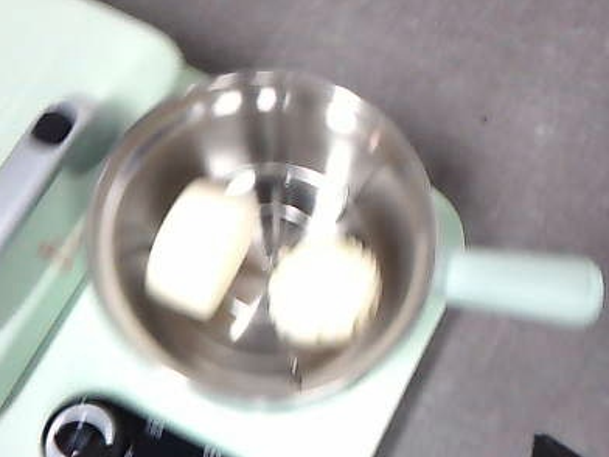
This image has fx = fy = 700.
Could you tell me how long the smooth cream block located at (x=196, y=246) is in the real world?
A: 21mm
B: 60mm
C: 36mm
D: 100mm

B

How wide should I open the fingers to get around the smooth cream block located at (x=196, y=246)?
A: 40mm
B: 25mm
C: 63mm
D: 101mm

A

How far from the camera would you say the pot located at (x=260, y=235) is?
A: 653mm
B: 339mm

B

